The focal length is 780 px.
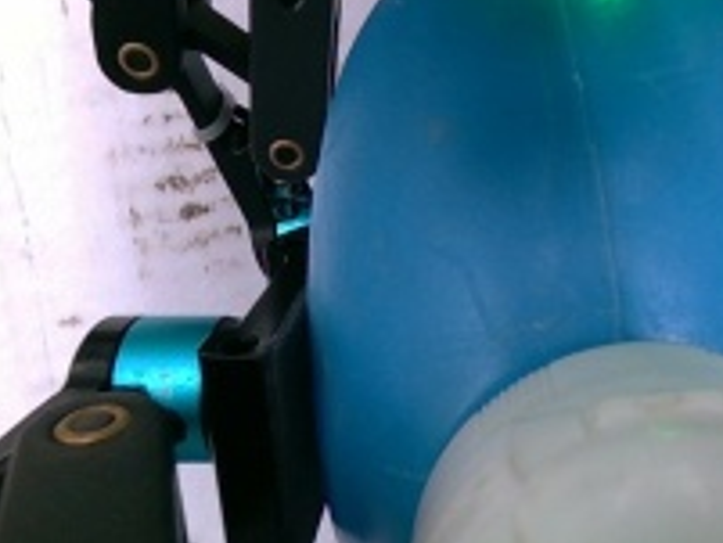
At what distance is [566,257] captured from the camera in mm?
66

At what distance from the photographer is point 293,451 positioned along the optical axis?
8.4 centimetres

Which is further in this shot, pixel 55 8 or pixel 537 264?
pixel 55 8

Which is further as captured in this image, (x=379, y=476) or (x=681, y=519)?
(x=379, y=476)

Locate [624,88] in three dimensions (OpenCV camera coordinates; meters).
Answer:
(0.024, -0.017, 0.069)

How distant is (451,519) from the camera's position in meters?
0.055

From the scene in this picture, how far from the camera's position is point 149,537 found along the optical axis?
0.204ft

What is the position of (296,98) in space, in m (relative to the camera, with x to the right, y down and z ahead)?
(-0.009, -0.025, 0.117)

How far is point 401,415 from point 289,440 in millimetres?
15

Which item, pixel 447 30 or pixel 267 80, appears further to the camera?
pixel 267 80

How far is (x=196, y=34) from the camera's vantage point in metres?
0.117

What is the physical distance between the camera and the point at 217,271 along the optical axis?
0.300 metres

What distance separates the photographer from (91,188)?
0.987ft

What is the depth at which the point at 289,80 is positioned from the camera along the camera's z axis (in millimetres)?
115

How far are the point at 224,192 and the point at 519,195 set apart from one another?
0.236 metres

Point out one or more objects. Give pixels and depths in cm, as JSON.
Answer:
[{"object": "white cap", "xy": [674, 530], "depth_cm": 4.7}]

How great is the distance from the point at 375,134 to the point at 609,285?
0.090 feet
